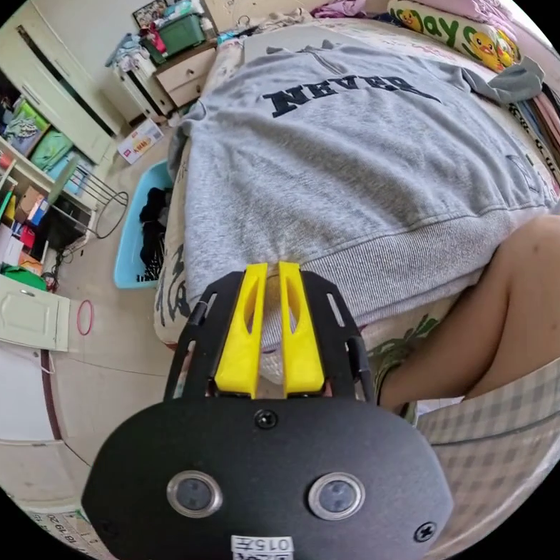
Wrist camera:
- Does point (294, 284) sit beyond the 6cm mark from the camera?
A. No B. Yes
- B
- Along the viewing direction, how far away is point (391, 181)?
A. 9cm B. 18cm
- B
- Work out whether point (157, 170) or point (116, 363) is the more distant one.
A. point (157, 170) B. point (116, 363)
- B
- Where along the depth axis is point (367, 259), counting from the camera?
A. 33cm B. 17cm C. 63cm D. 123cm
- B
- Point (385, 200) is how far from the camera?
A. 25cm B. 18cm
- B
- distance from point (391, 181) to point (294, 284)?
A. 17cm B. 10cm
- A
- Camera-to-point (222, 93) range?
A. 76cm B. 36cm
- B
